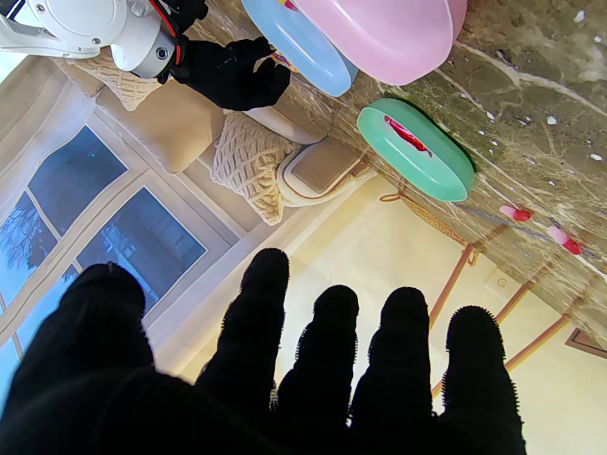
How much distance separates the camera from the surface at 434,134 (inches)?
The range from the camera to the surface at 434,134 is 11.7 in.
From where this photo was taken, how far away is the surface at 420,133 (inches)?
The estimated depth of the surface at 420,133 from the camera is 11.7 in.
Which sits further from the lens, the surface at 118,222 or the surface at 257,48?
Between the surface at 118,222 and the surface at 257,48, the one that lies farther from the camera is the surface at 118,222.
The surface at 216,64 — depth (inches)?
The range from the camera to the surface at 216,64 is 15.7 in.
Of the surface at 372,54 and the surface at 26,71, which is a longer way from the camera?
Of the two, the surface at 372,54 and the surface at 26,71, the farther is the surface at 26,71.
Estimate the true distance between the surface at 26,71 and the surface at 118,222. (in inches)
The estimated distance from the surface at 118,222 to the surface at 26,71 is 24.7 in.
